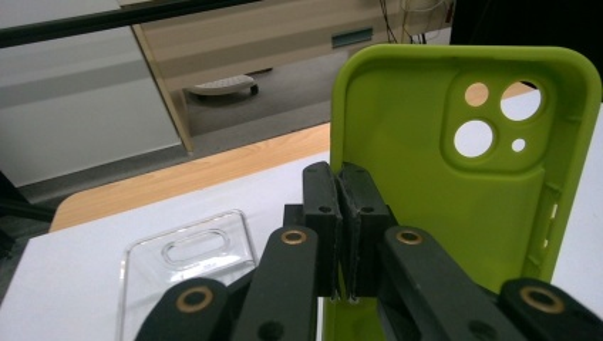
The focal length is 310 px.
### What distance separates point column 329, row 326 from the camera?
Depth: 10.3 cm.

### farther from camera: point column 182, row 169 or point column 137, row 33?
Farther: point column 137, row 33

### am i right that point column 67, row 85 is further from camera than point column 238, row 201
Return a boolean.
true

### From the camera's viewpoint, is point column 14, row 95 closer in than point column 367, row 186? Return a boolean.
false

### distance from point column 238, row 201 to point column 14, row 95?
About 127.4 cm.

